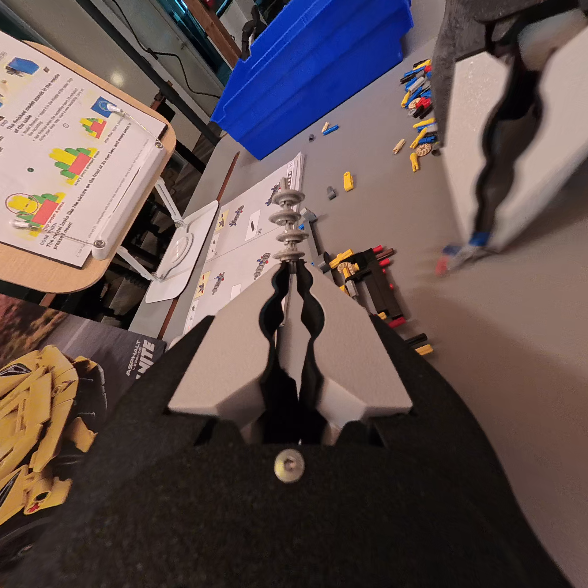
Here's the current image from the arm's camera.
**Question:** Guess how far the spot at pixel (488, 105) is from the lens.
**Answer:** 13.0 cm

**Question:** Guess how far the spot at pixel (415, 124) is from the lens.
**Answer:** 25.5 cm

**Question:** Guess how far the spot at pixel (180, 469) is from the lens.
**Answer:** 4.9 cm

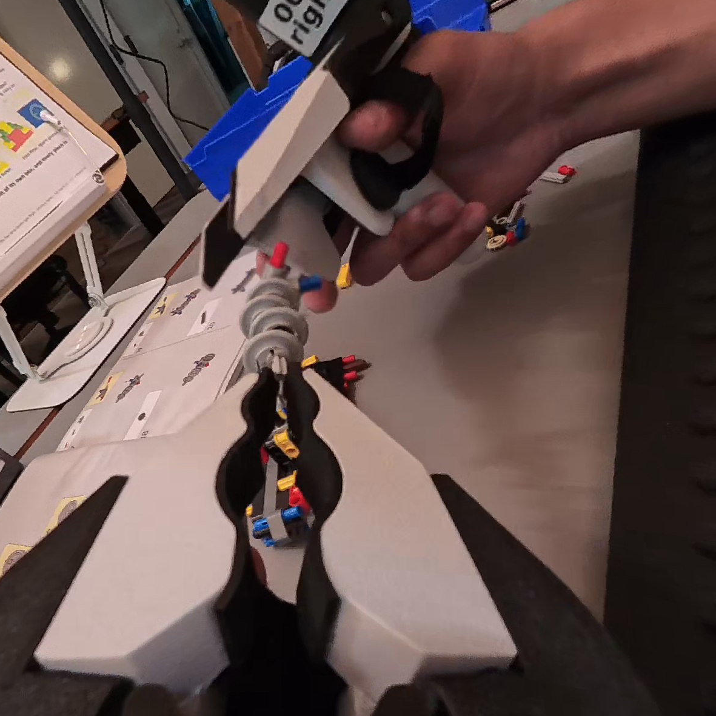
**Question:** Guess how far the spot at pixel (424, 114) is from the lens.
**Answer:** 20.6 cm

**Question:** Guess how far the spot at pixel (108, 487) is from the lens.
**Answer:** 8.4 cm

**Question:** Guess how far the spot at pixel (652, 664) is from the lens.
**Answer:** 12.8 cm

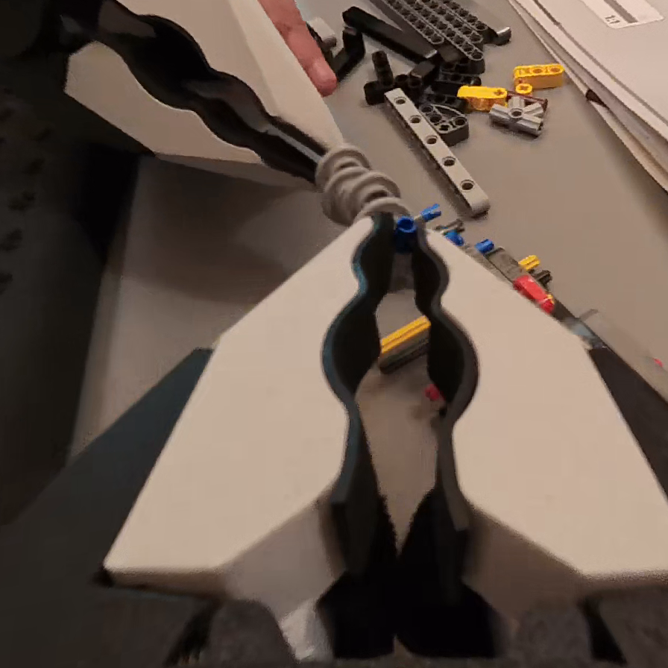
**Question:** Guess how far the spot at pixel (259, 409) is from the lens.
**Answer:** 8.7 cm

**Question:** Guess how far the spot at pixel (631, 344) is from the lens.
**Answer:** 18.2 cm

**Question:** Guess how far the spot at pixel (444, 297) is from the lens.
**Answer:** 10.5 cm

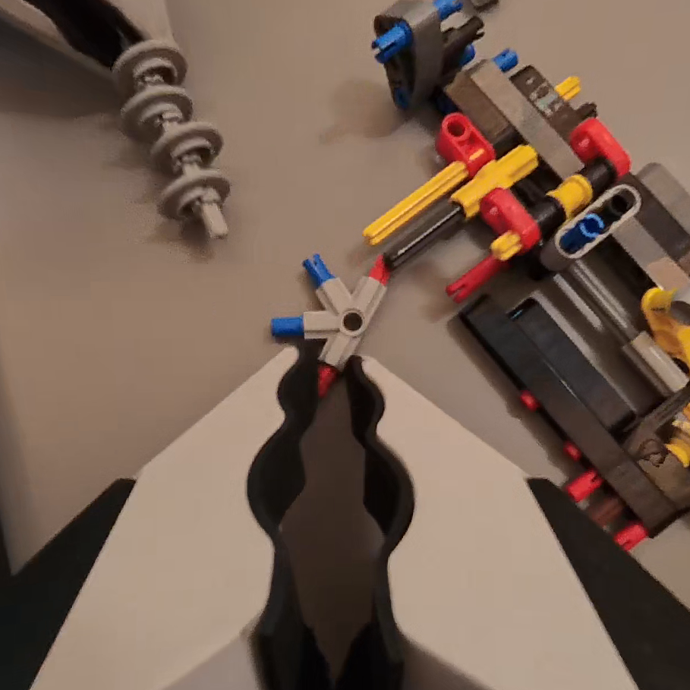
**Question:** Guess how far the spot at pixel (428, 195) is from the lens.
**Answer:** 15.6 cm

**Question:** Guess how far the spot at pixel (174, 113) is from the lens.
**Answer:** 15.4 cm

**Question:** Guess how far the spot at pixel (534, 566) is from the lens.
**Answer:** 7.7 cm

